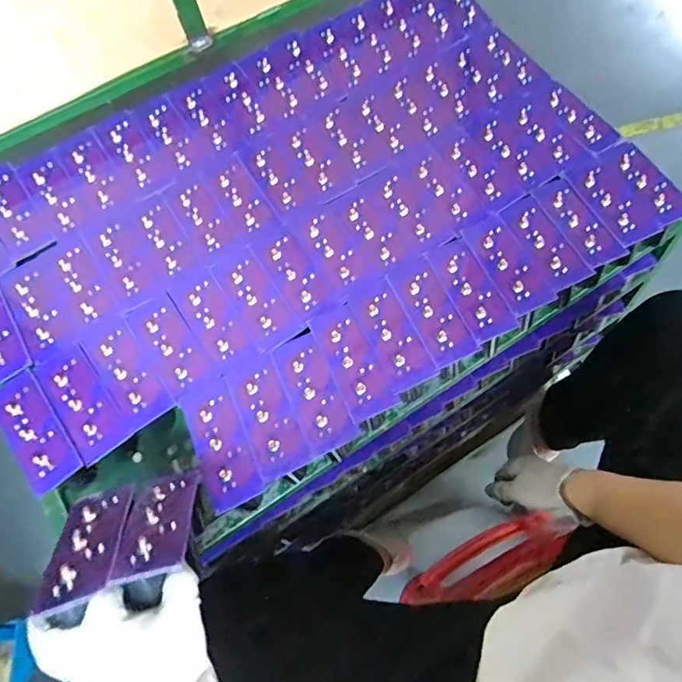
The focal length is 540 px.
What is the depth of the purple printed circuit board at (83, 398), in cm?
58.7
